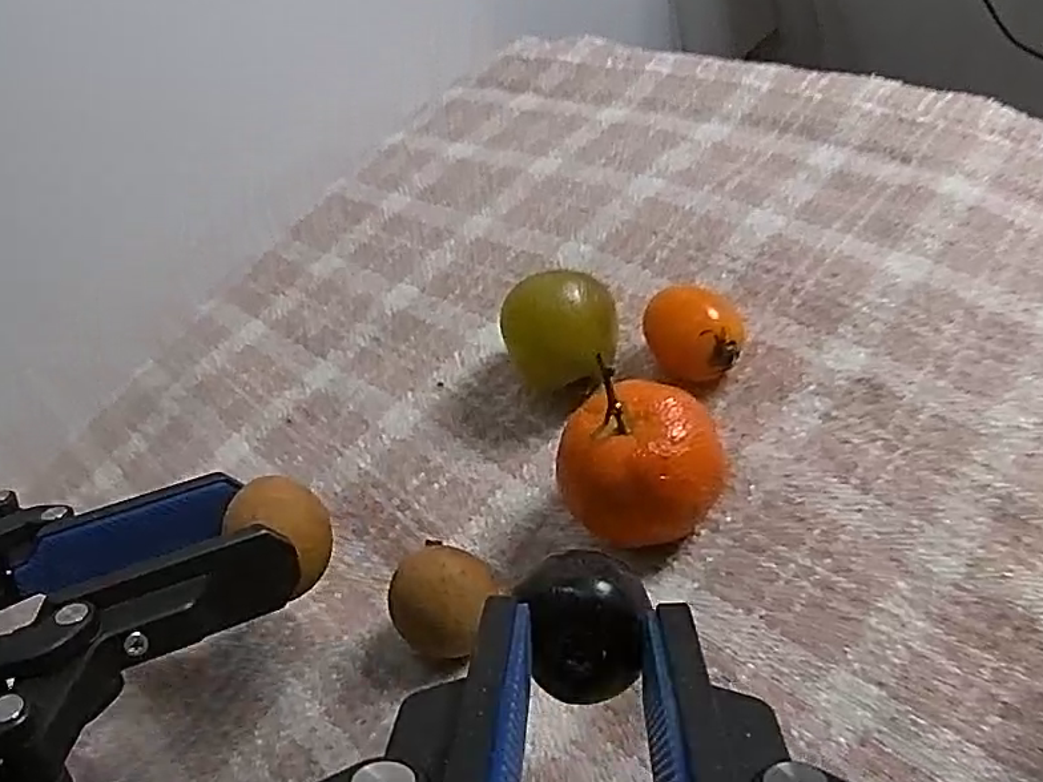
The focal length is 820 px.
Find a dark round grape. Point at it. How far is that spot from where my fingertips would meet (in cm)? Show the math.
Where the fingertips would meet: at (582, 645), depth ≈ 12.9 cm
Dark round grape: at (588, 608), depth ≈ 12.5 cm
Forward = object depth − fingertip depth = 12.5 − 12.9 = -0.4 cm
Right of the fingertips ≈ 0.1 cm
Down from the fingertips ≈ -0.7 cm
Total distance = √(forward² + right² + down²) = √((-0.4)² + 0.1² + (-0.7)²) = 0.8 cm
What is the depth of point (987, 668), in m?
0.144
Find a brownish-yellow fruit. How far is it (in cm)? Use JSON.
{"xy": [286, 506], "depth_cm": 17.2}
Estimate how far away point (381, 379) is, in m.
0.255
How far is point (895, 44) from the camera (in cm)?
52.2
